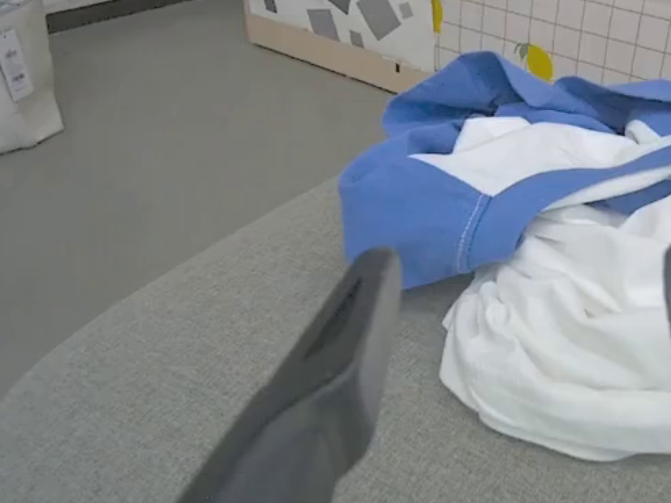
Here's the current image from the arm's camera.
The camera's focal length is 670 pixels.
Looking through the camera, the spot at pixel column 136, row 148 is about 1.35 m away.
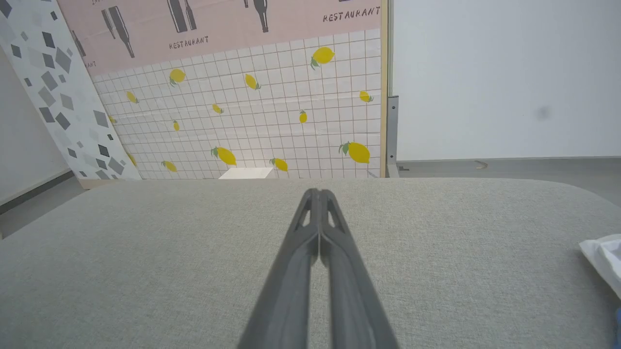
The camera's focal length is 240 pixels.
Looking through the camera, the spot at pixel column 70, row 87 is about 1.11 m away.
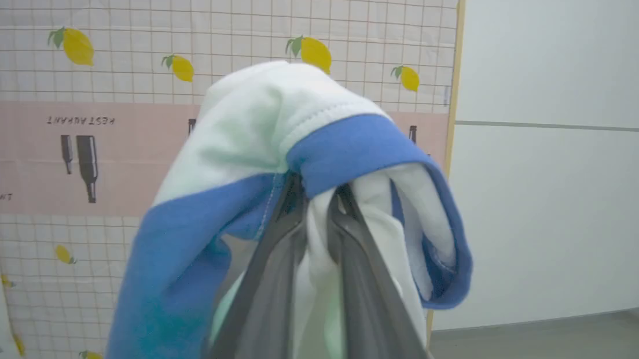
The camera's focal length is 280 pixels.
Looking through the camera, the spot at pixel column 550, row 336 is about 1.24 m away.
